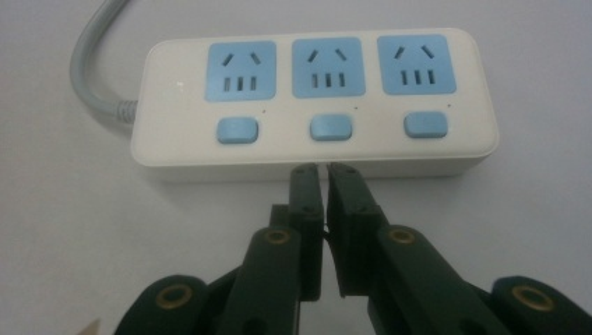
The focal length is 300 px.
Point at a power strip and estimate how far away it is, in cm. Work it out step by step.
Location: (369, 101)
Endpoints: (138, 109), (489, 101)
Apparent size = sqrt((489 - 138)^2 + (109 - 101)^2) = 351 px
Real size: about 16.2 cm
Depth = focal length * real size / apparent size = 300 * 16.2 / 351 = 13.8 cm
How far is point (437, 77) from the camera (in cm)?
14.0
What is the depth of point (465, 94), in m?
0.137
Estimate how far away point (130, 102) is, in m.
0.155
